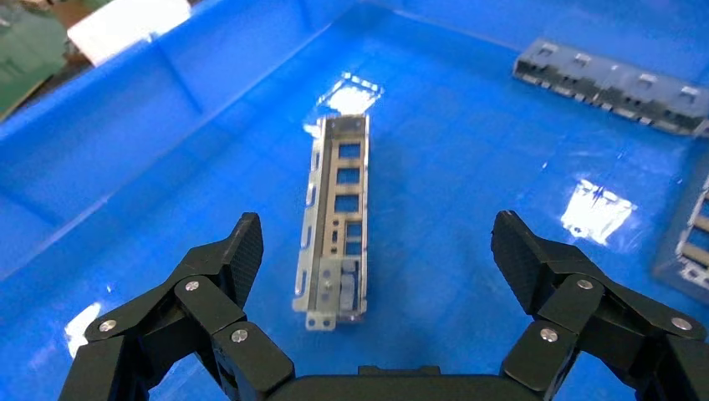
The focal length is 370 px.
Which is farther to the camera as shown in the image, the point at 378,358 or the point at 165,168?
the point at 165,168

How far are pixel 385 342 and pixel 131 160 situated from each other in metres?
0.212

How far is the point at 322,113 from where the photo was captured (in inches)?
10.53

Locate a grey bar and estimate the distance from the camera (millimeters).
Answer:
(614,83), 232 millimeters

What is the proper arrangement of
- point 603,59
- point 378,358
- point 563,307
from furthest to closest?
point 603,59
point 378,358
point 563,307

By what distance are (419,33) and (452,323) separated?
236 millimetres

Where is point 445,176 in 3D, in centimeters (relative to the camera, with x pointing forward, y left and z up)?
(22.7, -5.6, 1.8)

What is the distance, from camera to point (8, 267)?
0.228m

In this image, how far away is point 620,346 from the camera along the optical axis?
99mm

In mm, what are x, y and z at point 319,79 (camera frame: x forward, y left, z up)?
(287, 28, 99)

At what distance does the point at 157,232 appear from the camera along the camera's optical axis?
9.07 inches

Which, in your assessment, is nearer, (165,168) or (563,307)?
(563,307)

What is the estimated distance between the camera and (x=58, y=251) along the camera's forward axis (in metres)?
0.232

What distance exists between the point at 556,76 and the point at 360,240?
179 millimetres

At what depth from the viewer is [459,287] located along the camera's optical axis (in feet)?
0.627

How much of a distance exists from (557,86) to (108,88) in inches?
11.52

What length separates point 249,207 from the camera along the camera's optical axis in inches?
9.17

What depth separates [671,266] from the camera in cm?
17.0
